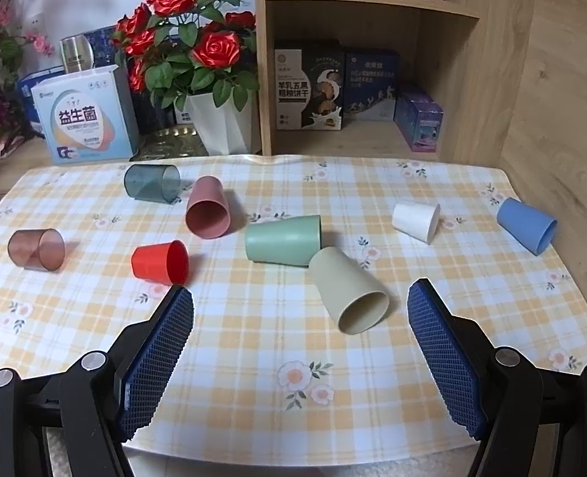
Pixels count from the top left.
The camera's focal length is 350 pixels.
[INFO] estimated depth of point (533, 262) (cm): 49.8
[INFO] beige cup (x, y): (351, 292)
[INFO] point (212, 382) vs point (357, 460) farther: point (212, 382)
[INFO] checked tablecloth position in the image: (247, 369)
